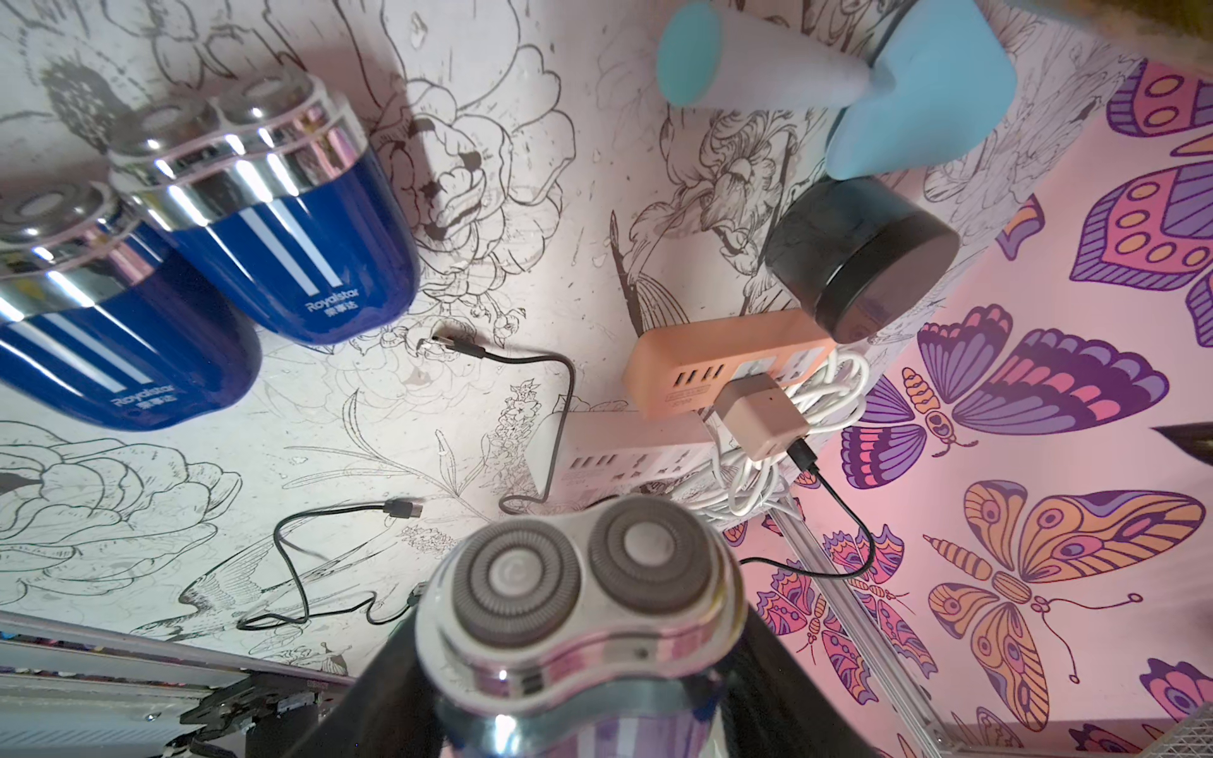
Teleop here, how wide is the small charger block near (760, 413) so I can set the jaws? around 0.045 m
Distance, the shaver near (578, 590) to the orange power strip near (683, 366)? around 0.195 m
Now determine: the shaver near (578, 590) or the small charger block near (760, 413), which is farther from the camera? the small charger block
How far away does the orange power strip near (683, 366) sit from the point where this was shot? around 0.249 m
